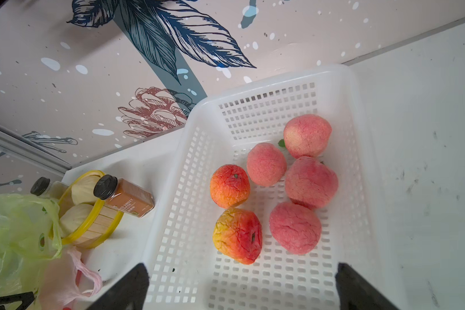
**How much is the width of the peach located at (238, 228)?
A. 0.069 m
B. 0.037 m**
A. 0.069 m

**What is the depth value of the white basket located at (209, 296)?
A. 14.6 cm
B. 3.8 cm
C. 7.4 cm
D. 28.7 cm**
D. 28.7 cm

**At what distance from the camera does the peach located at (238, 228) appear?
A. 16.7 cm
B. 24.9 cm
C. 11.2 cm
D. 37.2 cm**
B. 24.9 cm

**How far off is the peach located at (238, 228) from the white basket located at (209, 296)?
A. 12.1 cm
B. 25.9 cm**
A. 12.1 cm

